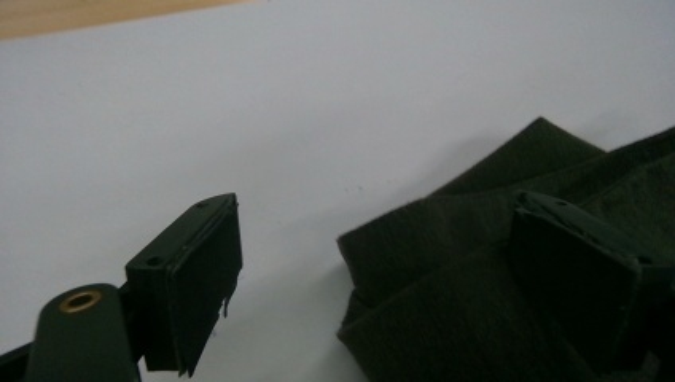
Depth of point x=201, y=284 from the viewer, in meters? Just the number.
0.074
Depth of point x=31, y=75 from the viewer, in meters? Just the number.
0.183
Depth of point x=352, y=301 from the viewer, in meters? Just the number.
0.111
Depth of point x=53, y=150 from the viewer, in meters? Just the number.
0.157
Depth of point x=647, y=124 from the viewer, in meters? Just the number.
0.212
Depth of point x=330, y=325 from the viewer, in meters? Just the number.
0.124
